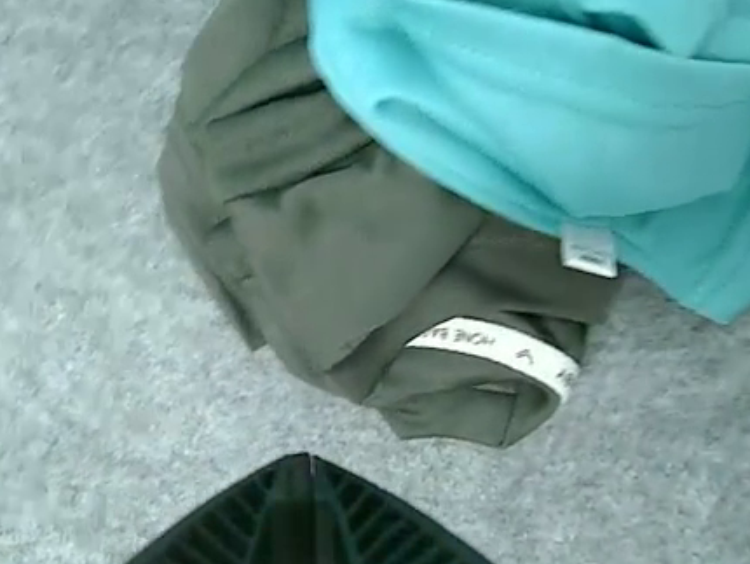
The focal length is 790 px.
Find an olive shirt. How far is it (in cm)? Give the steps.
Location: (344, 257)
Edge pixels: (185, 60), (542, 421)
Size in the image = sqrt((542 - 185)^2 + (421 - 60)^2) = 508 px
Actual size: about 14.4 cm
Depth = focal length * actual size / size in the image = 790 * 14.4 / 508 = 22.4 cm
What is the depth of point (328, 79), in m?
0.19
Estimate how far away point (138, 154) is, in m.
0.24
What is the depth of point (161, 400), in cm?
25.8
